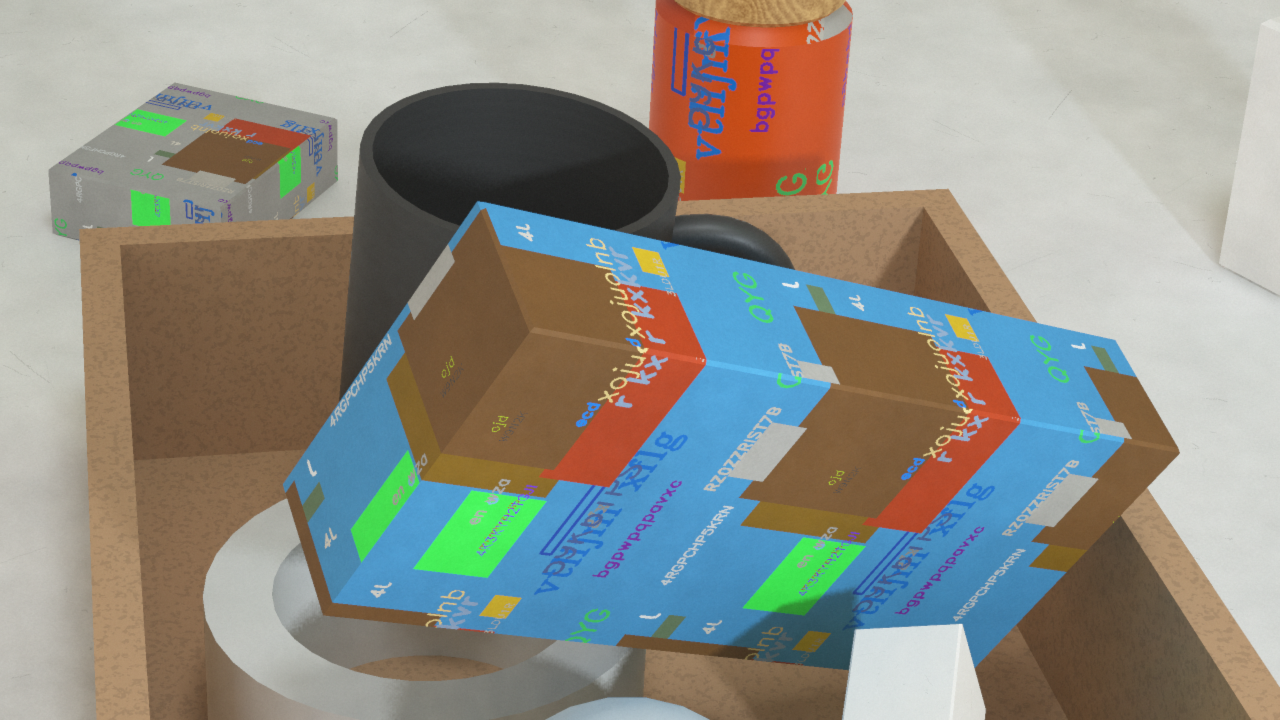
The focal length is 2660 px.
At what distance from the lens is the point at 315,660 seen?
0.629 m

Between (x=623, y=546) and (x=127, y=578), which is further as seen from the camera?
(x=127, y=578)

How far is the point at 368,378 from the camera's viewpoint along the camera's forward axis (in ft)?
1.803

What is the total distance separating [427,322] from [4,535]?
0.885 feet

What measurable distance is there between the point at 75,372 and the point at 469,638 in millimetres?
199

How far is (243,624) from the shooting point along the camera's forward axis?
2.100 feet

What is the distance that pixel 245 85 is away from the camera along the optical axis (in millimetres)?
1036

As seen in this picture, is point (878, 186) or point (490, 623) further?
point (878, 186)

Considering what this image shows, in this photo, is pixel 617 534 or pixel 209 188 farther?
pixel 209 188

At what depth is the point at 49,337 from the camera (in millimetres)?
858

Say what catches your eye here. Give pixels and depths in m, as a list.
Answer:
- box (195,164): 0.914 m

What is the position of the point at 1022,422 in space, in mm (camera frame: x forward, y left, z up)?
(581, -83, -14)

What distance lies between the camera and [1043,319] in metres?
0.900

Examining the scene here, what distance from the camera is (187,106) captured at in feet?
3.132

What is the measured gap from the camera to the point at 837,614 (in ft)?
2.016

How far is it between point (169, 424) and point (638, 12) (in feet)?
1.298

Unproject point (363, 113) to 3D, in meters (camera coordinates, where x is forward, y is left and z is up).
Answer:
(1.018, 0.106, 0.094)

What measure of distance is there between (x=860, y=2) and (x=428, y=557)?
0.639 metres
